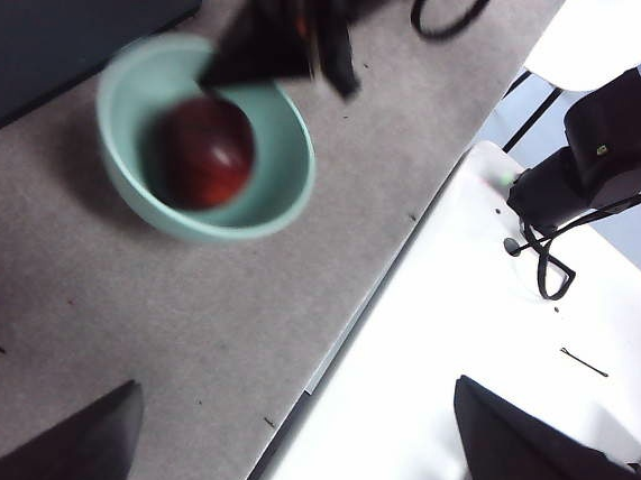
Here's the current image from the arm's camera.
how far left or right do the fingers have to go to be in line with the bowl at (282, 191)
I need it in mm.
13 millimetres to the left
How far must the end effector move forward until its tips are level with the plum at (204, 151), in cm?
20.1 centimetres
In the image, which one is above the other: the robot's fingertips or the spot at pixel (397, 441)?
the robot's fingertips
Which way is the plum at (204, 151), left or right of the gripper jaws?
left
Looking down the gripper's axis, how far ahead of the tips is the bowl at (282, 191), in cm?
23.5 centimetres
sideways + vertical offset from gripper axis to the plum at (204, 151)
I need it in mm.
57 millimetres to the left, 31 millimetres up
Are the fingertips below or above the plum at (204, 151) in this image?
below
